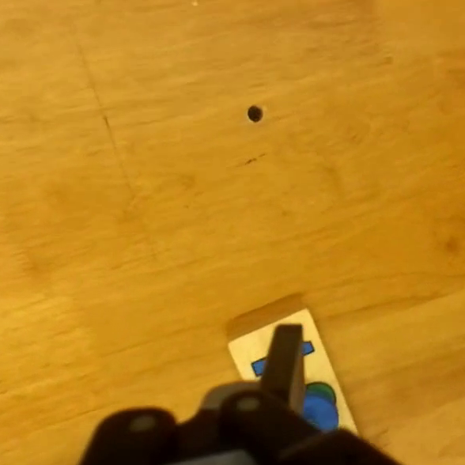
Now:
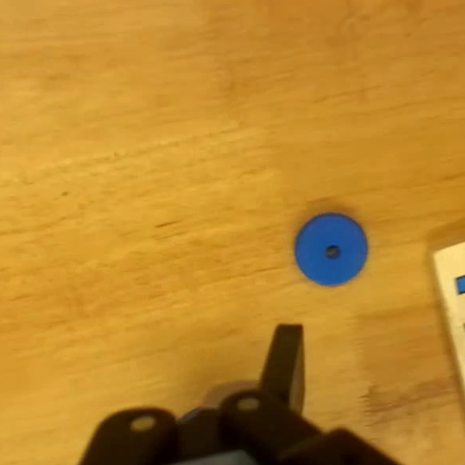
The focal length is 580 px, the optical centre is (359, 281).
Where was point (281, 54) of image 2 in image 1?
[75, 234]
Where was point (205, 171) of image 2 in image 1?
[19, 337]
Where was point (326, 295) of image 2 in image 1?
hidden
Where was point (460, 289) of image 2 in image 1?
hidden
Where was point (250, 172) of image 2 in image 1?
[61, 333]
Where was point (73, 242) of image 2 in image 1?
out of view
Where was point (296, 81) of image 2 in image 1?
[91, 254]
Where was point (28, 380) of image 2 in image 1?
out of view
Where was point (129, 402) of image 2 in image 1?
out of view
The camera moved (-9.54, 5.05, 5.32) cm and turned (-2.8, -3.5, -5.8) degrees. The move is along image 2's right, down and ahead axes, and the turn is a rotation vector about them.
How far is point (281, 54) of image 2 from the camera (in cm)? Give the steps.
Match in image 1: (75, 234)
Lens distortion: small
Without the rotation = (75, 234) rotated by (2.8, 3.5, 5.8) degrees = (123, 181)
Shift in x = 123 - 281 = -158 px
Pixels from centre = 123 - 359 = -236 px
Depth = (focal length × move right - pixels from centre × move ahead) / shift = (580 × (-9.54) - (-236) × 5.32) / (-158) = (-5533.2 - (-1255.52)) / (-158) = -4277.68 / (-158) = 27.1 cm
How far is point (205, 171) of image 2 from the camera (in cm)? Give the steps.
Match in image 1: (19, 337)
Lens distortion: small
Without the rotation = (19, 337) rotated by (2.8, 3.5, 5.8) degrees = (63, 276)
Shift in x = 63 - 205 = -142 px
Pixels from centre = 63 - 359 = -296 px
Depth = (focal length × move right - pixels from centre × move ahead) / shift = (580 × (-9.54) - (-296) × 5.32) / (-142) = (-5533.2 - (-1574.72)) / (-142) = -3958.48 / (-142) = 27.9 cm
